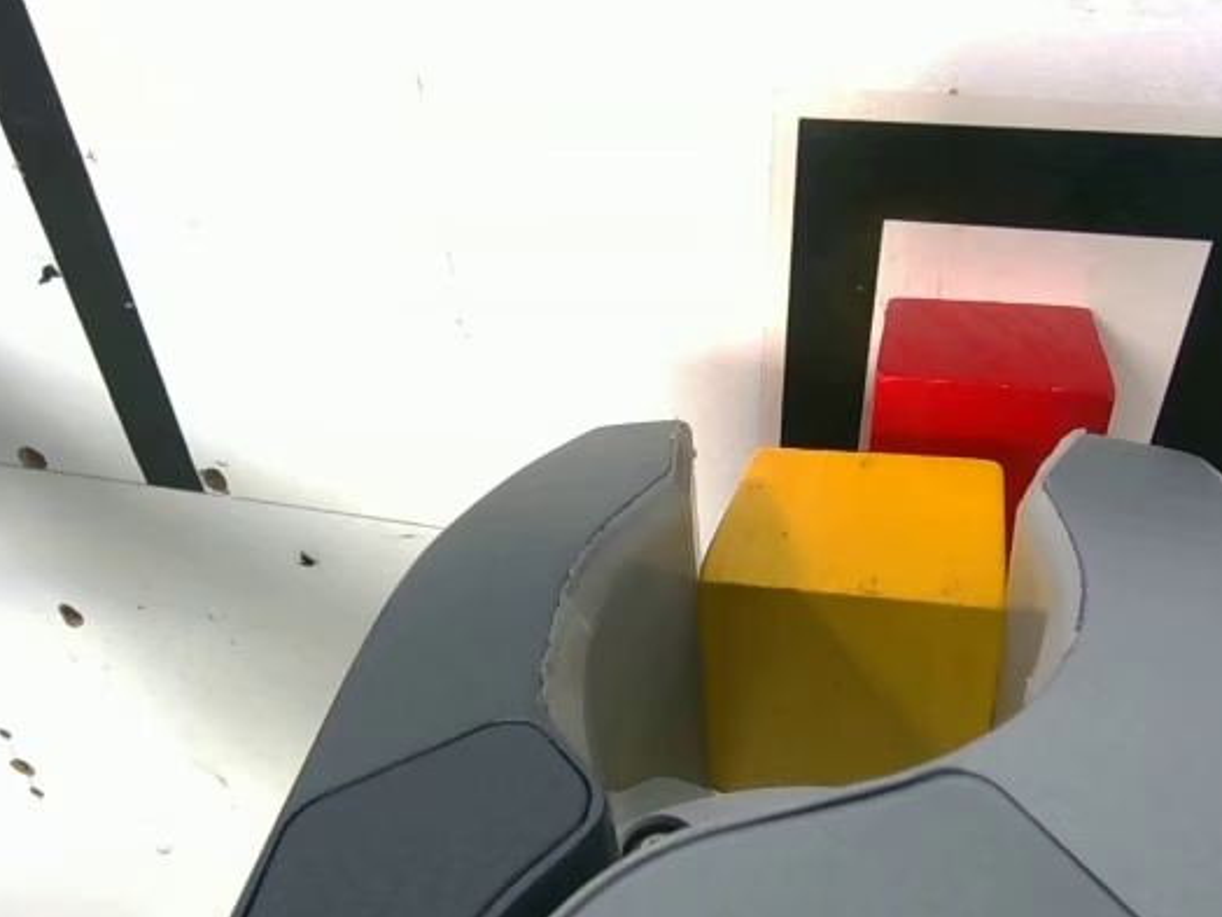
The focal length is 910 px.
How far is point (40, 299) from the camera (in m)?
0.241
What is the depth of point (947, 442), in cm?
15.9
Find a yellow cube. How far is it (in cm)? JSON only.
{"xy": [850, 593], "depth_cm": 11.5}
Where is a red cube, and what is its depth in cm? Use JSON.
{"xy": [994, 383], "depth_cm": 15.4}
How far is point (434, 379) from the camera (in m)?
0.225
